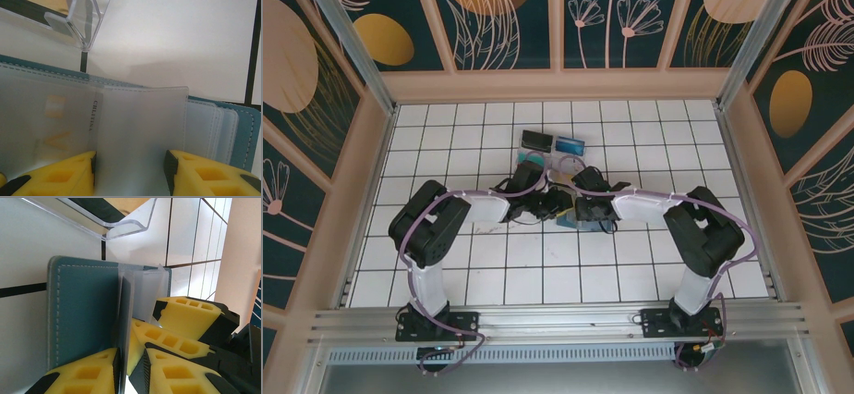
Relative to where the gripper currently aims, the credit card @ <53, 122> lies 4.4 centimeters to the left and 2.2 centimeters up.
